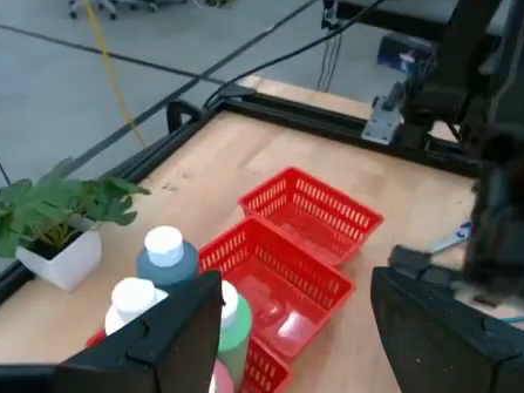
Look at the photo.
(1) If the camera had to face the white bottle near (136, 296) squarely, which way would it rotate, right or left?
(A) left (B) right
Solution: (A)
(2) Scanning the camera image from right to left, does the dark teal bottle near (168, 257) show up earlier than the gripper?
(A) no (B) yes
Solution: (A)
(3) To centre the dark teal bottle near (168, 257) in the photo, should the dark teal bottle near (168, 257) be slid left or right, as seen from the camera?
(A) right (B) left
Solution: (A)
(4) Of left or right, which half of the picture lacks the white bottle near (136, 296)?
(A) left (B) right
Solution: (B)
